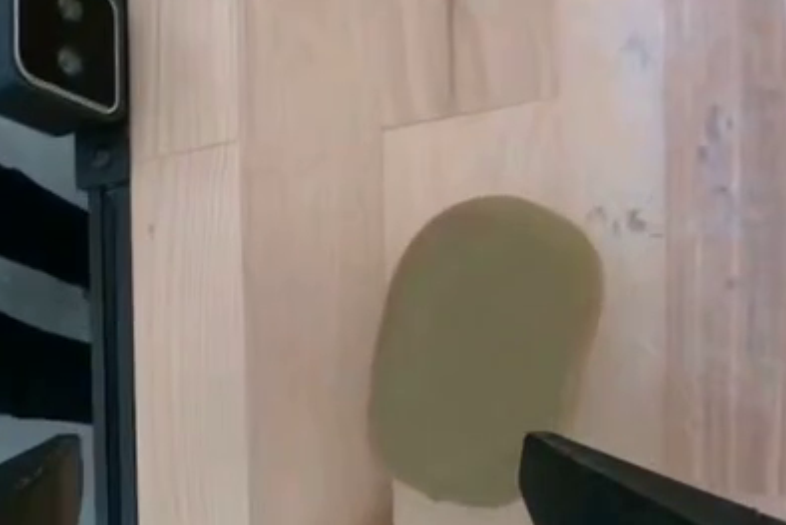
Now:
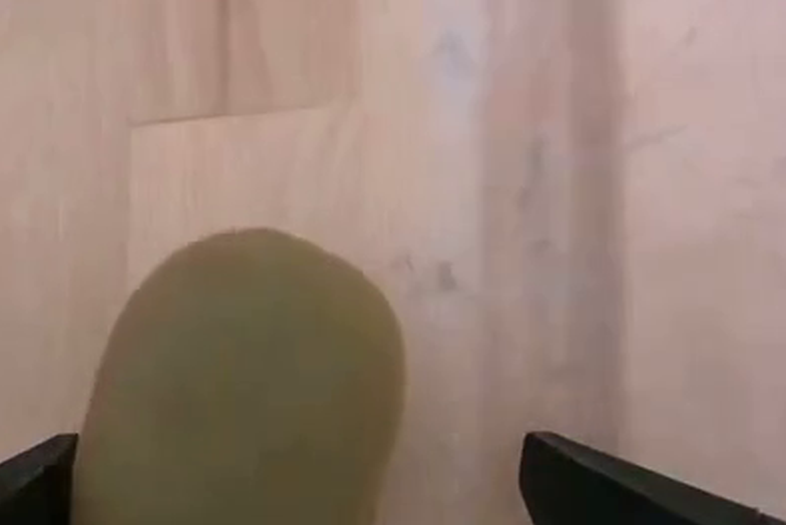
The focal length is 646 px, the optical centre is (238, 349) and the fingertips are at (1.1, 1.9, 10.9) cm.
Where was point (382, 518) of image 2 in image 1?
[583, 405]
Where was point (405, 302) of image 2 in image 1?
[602, 242]
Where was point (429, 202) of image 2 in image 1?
[619, 165]
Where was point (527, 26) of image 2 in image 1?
[702, 17]
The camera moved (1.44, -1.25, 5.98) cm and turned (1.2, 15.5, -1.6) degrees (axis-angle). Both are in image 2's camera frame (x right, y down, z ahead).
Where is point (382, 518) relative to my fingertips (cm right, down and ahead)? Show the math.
In image 1: (583, 405)
Lens distortion: small
With the camera's turn undone = (583, 405) rotated by (-1.2, -15.5, 1.6) degrees = (381, 419)
Parallax in y = 419 - 518 = -99 px
Pixels from centre = 419 - 349 = 70 px
Depth = (focal length × move down - pixels from centre × move ahead) / parallax = (646 × (-1.25) - 70 × 5.98) / (-99) = (-807.5 - 418.6) / (-99) = -1226.1 / (-99) = 12.4 cm
Right of the camera = (x - centre x) × depth / focal length = (382 - 238) × 12.4 / 646 = 2.8 cm
Down from the camera = (y - centre y) × depth / focal length = (518 - 349) × 12.4 / 646 = 3.2 cm
From the fingertips = (right, down, depth) - fingertips = (2.8, 3.2, 12.4) - (1.1, 1.9, 10.9) = (1.7, 1.3, 1.5) cm
Between the fingers? no
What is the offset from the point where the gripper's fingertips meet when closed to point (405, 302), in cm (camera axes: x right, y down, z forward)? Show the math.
In image 1: (602, 242)
Lens distortion: small
With the camera's turn undone = (602, 242) rotated by (-1.2, -15.5, 1.6) degrees = (399, 273)
Parallax in y = 273 - 302 = -29 px
Pixels from centre = 273 - 349 = -76 px
Depth = (focal length × move down - pixels from centre × move ahead) / parallax = (646 × (-1.25) - (-76) × 5.98) / (-29) = (-807.5 - (-454.48)) / (-29) = -353.02 / (-29) = 12.2 cm
Right of the camera = (x - centre x) × depth / focal length = (405 - 238) × 12.2 / 646 = 3.2 cm
Down from the camera = (y - centre y) × depth / focal length = (302 - 349) × 12.2 / 646 = -0.9 cm
From the fingertips = (right, down, depth) - fingertips = (3.2, -0.9, 12.2) - (1.1, 1.9, 10.9) = (2.1, -2.8, 1.3) cm
Between the fingers? no
